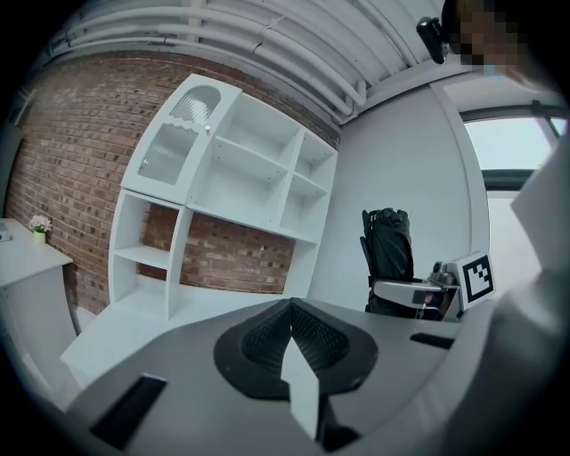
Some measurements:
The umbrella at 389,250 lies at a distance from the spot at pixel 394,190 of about 84cm.
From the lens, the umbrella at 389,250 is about 17cm away.
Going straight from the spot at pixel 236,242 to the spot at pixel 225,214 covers 36cm.
